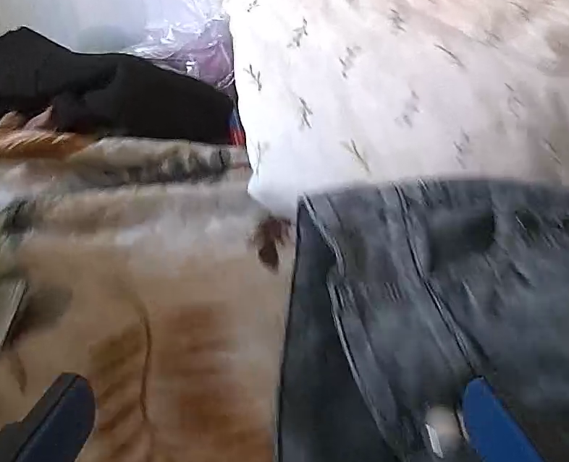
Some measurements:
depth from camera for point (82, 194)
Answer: 0.349 m from the camera.
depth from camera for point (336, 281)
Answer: 0.256 m from the camera.
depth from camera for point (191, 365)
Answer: 0.248 m from the camera.
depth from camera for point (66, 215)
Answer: 0.340 m from the camera.
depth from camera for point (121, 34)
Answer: 0.659 m from the camera.
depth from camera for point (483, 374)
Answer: 0.209 m from the camera.
